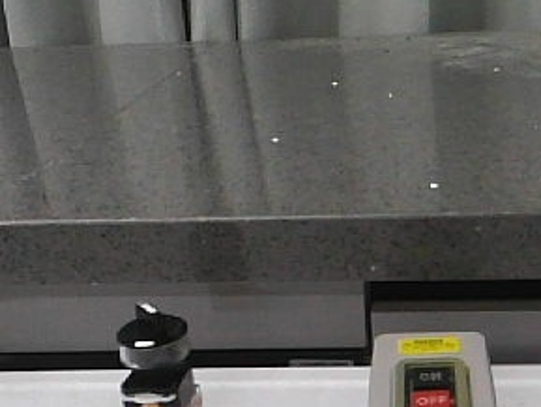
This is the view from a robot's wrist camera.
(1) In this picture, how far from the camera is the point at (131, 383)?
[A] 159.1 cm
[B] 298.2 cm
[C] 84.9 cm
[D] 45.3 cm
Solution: D
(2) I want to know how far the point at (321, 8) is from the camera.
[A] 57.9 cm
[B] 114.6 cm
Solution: B
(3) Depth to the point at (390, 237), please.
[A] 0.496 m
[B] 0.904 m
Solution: A
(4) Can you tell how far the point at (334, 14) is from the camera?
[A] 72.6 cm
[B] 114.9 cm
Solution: B
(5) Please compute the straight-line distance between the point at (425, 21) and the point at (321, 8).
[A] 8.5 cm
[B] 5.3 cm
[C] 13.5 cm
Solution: C
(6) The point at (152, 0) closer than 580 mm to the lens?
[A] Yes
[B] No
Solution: B
